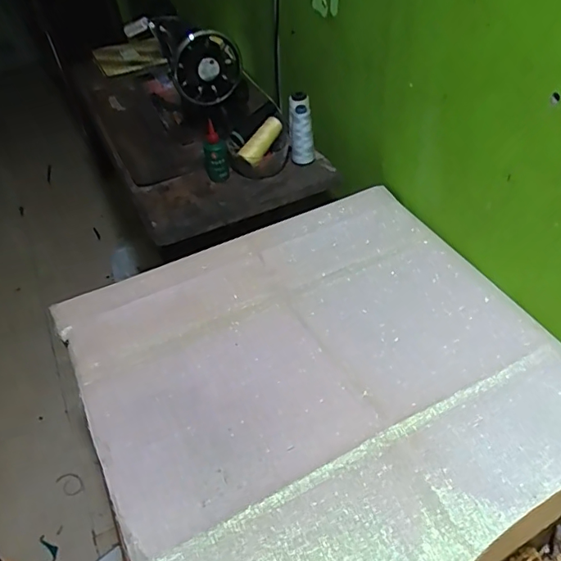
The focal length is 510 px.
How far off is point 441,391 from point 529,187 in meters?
0.290

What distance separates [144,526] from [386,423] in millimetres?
305

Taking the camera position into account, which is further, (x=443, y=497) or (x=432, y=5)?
(x=432, y=5)

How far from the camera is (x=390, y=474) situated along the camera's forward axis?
0.582 meters

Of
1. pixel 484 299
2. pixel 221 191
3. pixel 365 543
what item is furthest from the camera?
pixel 221 191

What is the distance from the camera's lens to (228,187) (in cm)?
101.9

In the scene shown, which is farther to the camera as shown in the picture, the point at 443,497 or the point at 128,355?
the point at 128,355

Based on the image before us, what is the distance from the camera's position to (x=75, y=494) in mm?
1382

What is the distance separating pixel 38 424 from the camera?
158.3 centimetres

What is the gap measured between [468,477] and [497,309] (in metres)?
0.270

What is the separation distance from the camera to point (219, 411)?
2.133 ft

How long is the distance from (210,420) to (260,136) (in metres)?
0.605

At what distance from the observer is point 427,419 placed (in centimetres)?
62.8

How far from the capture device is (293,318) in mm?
763

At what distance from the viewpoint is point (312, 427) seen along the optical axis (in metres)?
0.632

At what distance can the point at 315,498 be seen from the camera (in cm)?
56.5

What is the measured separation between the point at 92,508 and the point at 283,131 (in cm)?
109.5

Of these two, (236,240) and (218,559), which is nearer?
(218,559)

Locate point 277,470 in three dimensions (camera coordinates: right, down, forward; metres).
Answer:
(-0.004, 0.223, 0.593)

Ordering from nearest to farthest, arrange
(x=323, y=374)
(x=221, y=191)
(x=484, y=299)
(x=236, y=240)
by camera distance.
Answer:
(x=323, y=374), (x=484, y=299), (x=236, y=240), (x=221, y=191)

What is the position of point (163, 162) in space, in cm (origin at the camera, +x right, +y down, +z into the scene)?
(-26.3, -26.5, 116.1)

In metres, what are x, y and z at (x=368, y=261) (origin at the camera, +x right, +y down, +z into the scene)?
(0.144, -0.031, 0.839)

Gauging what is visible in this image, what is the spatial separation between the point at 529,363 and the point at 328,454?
0.301 metres
